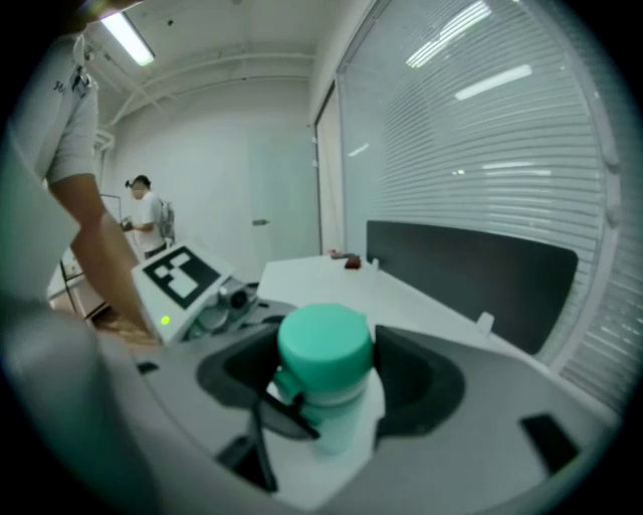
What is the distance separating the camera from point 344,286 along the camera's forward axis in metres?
0.630

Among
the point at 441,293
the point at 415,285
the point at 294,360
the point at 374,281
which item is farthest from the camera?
the point at 374,281

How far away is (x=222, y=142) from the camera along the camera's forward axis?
5.521 feet

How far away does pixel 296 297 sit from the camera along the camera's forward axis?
559 mm

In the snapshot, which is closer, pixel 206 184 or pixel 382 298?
pixel 382 298

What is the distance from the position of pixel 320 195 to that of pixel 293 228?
0.619 metres

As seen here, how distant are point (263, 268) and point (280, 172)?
1.391m

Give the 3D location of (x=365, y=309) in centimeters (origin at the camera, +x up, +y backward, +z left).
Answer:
(-18.0, -46.0, -13.4)

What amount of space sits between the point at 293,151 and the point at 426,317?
2.329 m

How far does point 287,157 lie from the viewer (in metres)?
1.878

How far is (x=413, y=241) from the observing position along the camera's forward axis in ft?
1.677

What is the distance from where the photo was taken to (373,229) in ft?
2.490

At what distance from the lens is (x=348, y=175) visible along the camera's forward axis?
1.034 metres

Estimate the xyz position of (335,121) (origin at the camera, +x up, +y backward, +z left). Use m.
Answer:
(1.462, -1.348, -0.128)

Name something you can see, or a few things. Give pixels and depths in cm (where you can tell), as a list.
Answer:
- person (149, 215)
- lid (324, 348): 6.5 cm

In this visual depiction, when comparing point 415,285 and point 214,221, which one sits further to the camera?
point 214,221

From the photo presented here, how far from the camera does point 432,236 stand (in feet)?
1.395

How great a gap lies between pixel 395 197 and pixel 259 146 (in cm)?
211.1
